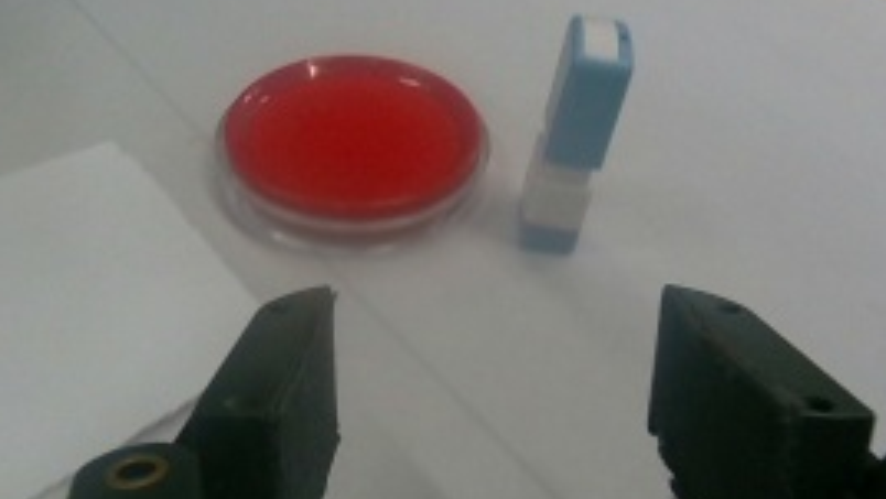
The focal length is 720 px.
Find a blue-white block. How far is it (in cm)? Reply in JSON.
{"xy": [596, 57], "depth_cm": 16.1}
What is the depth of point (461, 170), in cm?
20.2
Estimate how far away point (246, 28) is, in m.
0.272
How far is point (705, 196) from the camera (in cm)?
22.6
